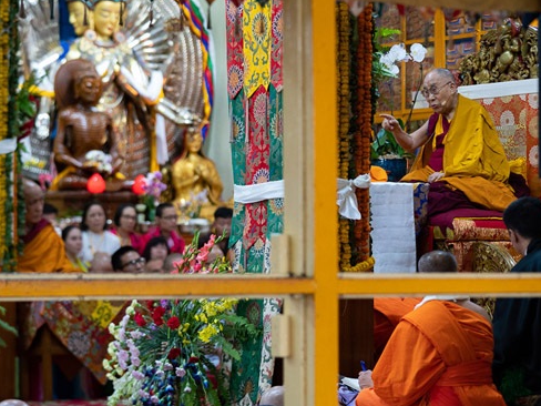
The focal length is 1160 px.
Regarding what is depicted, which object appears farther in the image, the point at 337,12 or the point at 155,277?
the point at 337,12

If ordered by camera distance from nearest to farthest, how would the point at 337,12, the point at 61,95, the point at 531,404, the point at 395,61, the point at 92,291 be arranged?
1. the point at 92,291
2. the point at 531,404
3. the point at 337,12
4. the point at 395,61
5. the point at 61,95

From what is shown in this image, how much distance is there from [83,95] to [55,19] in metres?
1.83

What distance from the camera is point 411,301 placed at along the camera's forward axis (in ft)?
21.7

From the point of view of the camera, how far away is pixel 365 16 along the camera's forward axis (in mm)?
6533

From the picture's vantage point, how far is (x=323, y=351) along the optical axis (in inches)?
95.1

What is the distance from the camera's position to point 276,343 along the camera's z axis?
8.18ft

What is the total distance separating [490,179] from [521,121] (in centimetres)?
74

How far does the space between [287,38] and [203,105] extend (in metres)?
11.9

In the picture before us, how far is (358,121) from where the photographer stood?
6.69 metres

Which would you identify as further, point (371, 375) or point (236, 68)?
point (236, 68)

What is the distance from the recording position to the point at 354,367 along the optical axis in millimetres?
6598

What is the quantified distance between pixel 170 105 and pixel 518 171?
23.2 feet

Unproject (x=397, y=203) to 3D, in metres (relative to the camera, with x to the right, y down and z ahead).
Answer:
(0.78, 0.00, 7.10)

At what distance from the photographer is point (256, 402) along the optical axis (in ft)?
19.9

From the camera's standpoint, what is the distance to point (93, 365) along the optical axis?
9036mm

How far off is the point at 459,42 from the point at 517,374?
4.51 metres

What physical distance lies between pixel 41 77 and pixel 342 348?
767 centimetres

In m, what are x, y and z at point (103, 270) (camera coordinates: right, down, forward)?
(-1.52, 0.61, 10.62)

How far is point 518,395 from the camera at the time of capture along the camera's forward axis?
5.40 metres

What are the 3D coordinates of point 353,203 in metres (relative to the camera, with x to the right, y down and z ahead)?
(0.46, 0.00, 6.53)

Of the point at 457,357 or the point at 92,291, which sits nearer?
the point at 92,291

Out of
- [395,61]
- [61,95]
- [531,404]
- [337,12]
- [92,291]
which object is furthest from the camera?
[61,95]
